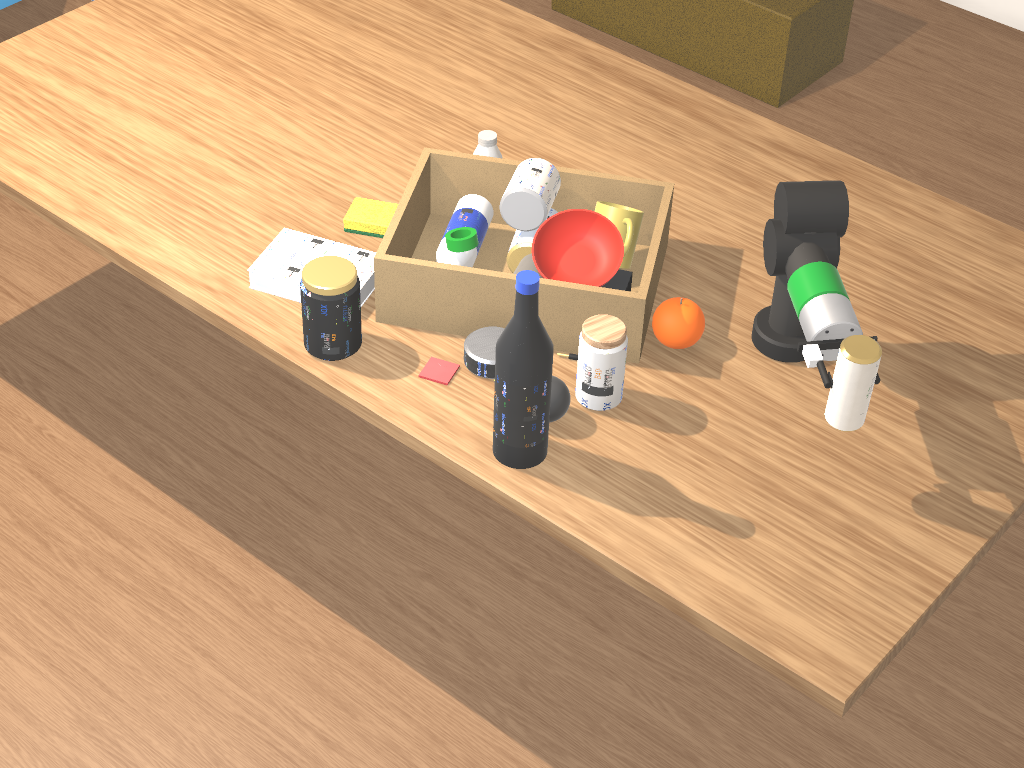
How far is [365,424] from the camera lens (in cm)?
339.7

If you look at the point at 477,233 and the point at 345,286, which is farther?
the point at 477,233

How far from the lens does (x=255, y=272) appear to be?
2593mm

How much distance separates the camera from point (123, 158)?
9.424 ft

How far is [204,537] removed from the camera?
3.153 meters

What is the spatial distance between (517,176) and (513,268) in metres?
0.141

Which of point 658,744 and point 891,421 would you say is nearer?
point 891,421

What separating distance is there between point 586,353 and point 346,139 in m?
0.786

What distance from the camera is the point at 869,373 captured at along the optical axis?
7.129ft

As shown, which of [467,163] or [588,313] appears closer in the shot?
[588,313]

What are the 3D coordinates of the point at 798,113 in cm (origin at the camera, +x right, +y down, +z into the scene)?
(72.3, -68.3, 431.6)

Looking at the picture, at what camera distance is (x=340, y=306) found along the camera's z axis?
2426 millimetres

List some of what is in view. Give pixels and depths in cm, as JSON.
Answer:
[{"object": "can", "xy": [853, 382], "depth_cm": 218.3}, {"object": "sponge", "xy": [369, 217], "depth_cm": 272.2}]

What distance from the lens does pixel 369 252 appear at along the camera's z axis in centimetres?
263.9

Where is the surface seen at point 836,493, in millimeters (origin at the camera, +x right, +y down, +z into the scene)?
(440, 149, 2319)

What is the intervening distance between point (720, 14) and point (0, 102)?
6.487ft

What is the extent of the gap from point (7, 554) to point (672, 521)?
1.412 m

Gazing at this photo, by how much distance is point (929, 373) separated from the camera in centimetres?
251.4
